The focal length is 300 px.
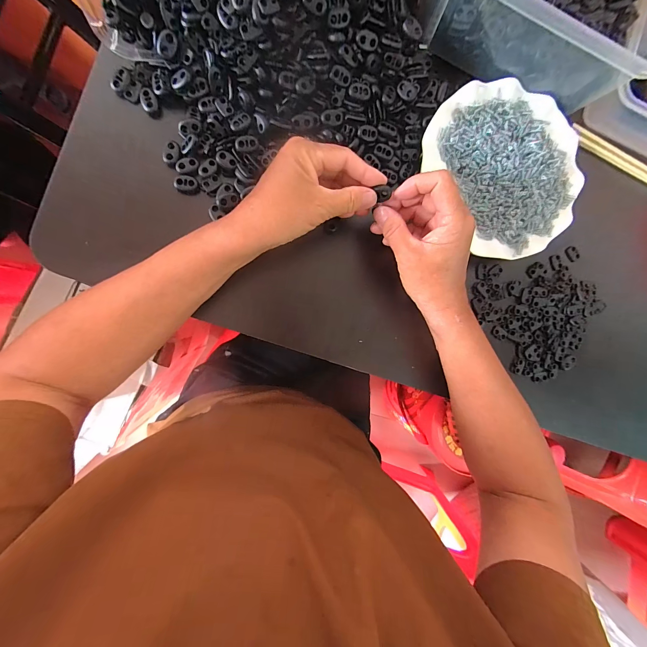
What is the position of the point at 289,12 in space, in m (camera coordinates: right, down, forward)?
(-0.029, -0.261, 0.255)

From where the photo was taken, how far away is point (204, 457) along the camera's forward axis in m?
0.257

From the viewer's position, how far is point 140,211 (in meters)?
0.299

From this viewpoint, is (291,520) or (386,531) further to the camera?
(386,531)

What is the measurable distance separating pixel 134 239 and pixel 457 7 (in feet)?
1.255

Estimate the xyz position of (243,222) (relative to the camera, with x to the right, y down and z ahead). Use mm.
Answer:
(-63, -80, 239)

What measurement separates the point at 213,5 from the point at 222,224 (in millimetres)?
182

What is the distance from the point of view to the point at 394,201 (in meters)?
0.279

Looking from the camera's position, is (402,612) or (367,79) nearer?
(402,612)

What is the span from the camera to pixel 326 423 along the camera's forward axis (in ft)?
1.294

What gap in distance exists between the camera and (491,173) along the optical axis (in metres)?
0.326

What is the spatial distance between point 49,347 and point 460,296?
333 millimetres

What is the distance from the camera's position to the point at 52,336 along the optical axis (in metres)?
0.222

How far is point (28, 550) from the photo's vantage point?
0.149 metres

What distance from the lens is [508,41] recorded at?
0.299 meters

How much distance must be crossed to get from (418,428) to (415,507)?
23.15 inches

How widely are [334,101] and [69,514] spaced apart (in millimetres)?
381

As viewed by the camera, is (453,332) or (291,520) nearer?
(291,520)

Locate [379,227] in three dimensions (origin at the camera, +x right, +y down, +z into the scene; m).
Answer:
(0.053, -0.092, 0.289)

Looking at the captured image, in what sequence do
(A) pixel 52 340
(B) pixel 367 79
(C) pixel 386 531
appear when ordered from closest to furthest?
(A) pixel 52 340
(C) pixel 386 531
(B) pixel 367 79

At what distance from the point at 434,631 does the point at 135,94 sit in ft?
1.579

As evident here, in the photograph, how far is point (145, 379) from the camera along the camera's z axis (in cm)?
56.7

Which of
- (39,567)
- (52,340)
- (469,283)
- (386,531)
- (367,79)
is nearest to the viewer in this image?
(39,567)
